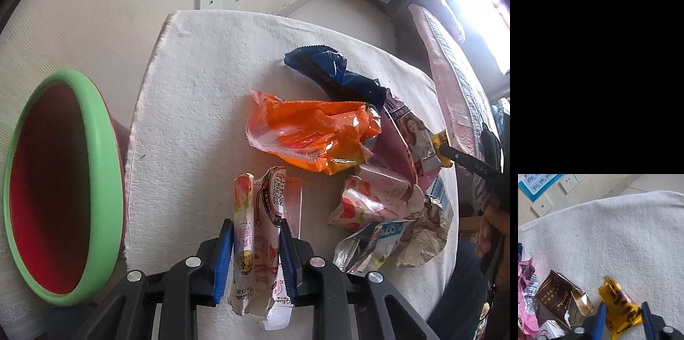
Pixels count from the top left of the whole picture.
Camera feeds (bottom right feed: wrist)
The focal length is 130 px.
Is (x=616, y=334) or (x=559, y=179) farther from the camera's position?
(x=559, y=179)

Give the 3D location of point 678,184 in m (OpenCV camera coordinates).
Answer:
(0.605, -0.640, 0.809)

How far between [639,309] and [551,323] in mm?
100

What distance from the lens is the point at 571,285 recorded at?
143mm

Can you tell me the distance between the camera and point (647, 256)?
0.517 ft

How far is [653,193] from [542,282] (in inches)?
9.60

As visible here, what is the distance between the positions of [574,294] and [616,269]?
0.06 m

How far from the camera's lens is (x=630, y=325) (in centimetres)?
10.4

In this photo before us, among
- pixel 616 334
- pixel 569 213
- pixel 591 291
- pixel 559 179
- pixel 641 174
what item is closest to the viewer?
pixel 616 334

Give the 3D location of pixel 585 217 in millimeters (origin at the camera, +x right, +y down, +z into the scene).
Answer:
(-30, -71, 224)

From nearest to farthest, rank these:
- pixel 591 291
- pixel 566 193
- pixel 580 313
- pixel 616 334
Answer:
1. pixel 616 334
2. pixel 580 313
3. pixel 591 291
4. pixel 566 193

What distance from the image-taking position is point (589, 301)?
0.14 metres

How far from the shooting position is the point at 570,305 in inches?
5.66

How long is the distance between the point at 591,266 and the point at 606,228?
0.210 feet

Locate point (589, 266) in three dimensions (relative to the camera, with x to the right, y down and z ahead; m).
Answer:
(-0.016, 0.013, 0.179)

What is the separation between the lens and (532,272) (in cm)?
18.3

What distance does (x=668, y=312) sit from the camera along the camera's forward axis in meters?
0.12

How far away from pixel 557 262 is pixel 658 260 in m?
0.15

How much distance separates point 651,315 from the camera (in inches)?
3.29

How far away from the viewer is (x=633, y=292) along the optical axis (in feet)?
0.47

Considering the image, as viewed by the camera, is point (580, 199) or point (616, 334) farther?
point (580, 199)

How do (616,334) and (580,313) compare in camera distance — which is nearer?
(616,334)
